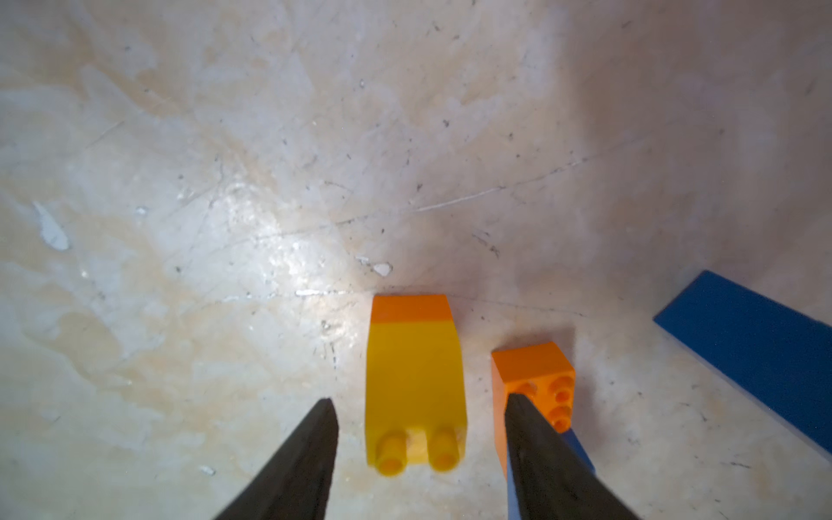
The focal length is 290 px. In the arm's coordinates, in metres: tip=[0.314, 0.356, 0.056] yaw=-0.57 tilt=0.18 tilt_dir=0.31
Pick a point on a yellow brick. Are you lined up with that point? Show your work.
Yellow brick: pixel (414, 378)
Where the gripper would land: (420, 421)
Offset right in the image ~ -0.002 m
Offset up in the image ~ 0.012 m
Image right, in the arm's axes = (cos(yaw), sin(yaw)) = (cos(-0.57), sin(-0.57)) = (0.842, -0.540)
Image up, in the arm's axes = (-sin(yaw), cos(yaw)) = (0.540, 0.842)
Move = offset right * image right + offset up * image up = -0.002 * (0.842, -0.540) + 0.012 * (0.540, 0.842) = (0.005, 0.011) m
Target = tip + move = (0.314, 0.356) + (0.005, 0.011) = (0.319, 0.367) m
Length of the move = sqrt(0.005**2 + 0.011**2) = 0.012 m
Lined up (within 0.02 m)? 0.012 < 0.02, so yes
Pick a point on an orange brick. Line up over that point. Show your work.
Orange brick: pixel (531, 365)
Where the gripper would land: (420, 421)
Offset right in the image ~ 0.053 m
Offset up in the image ~ -0.006 m (as if seen from straight overhead; perspective puts the point's pixel above the landing spot)
Image right, in the arm's axes = (cos(yaw), sin(yaw)) = (cos(-0.57), sin(-0.57)) = (0.842, -0.540)
Image up, in the arm's axes = (-sin(yaw), cos(yaw)) = (0.540, 0.842)
Move = offset right * image right + offset up * image up = 0.053 * (0.842, -0.540) + (-0.006) * (0.540, 0.842) = (0.041, -0.034) m
Target = tip + move = (0.314, 0.356) + (0.041, -0.034) = (0.355, 0.322) m
Length of the move = sqrt(0.041**2 + (-0.034)**2) = 0.053 m
Lined up already (within 0.02 m)? 0.053 >= 0.02, so no
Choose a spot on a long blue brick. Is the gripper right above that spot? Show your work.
Long blue brick: pixel (742, 343)
Where the gripper would land: (420, 421)
Offset right in the image ~ 0.125 m
Offset up in the image ~ 0.013 m
Image right, in the arm's axes = (cos(yaw), sin(yaw)) = (cos(-0.57), sin(-0.57)) = (0.842, -0.540)
Image up, in the arm's axes = (-sin(yaw), cos(yaw)) = (0.540, 0.842)
Move = offset right * image right + offset up * image up = 0.125 * (0.842, -0.540) + 0.013 * (0.540, 0.842) = (0.112, -0.057) m
Target = tip + move = (0.314, 0.356) + (0.112, -0.057) = (0.426, 0.299) m
Length of the move = sqrt(0.112**2 + (-0.057)**2) = 0.126 m
Lined up (within 0.02 m)? 0.126 >= 0.02, so no
